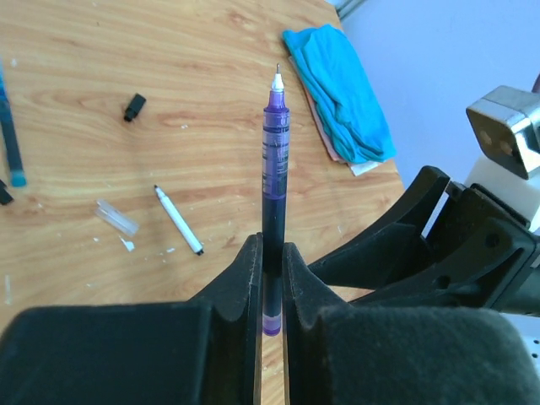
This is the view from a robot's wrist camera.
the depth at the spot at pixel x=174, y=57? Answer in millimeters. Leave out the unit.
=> 418
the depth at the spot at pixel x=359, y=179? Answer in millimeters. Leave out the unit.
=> 629
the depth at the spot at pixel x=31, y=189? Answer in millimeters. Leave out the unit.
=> 270
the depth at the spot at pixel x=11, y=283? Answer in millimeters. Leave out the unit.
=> 243
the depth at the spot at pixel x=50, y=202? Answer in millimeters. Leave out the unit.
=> 277
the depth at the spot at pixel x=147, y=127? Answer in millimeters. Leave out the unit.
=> 361
